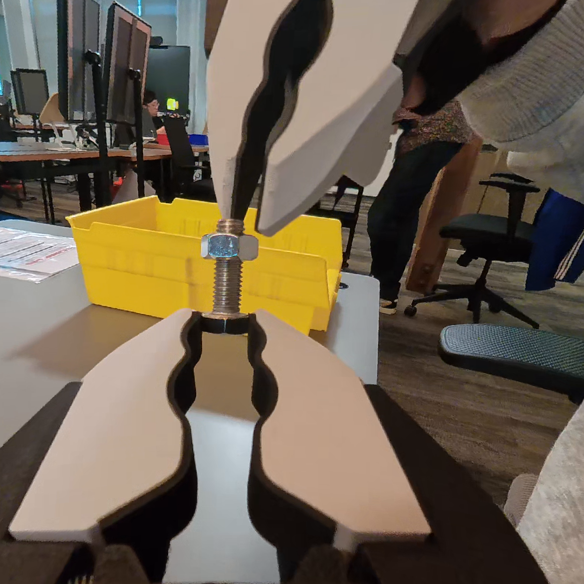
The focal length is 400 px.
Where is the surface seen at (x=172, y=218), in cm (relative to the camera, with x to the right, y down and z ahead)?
(-18.9, -10.7, 60.7)

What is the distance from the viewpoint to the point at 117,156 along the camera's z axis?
9.465ft

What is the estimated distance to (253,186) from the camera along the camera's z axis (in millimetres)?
143

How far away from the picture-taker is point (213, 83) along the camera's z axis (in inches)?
5.54

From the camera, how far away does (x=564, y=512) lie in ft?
0.659

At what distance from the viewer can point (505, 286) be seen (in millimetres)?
3421

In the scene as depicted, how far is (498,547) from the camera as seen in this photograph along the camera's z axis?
0.206 feet

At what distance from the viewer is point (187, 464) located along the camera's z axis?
0.224ft

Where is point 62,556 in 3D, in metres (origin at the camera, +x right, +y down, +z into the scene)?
(-0.034, 0.039, 0.050)

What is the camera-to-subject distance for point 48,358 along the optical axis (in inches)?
13.36

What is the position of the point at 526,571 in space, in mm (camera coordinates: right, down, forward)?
(33, 41, 60)

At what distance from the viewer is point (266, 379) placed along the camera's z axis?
96 mm
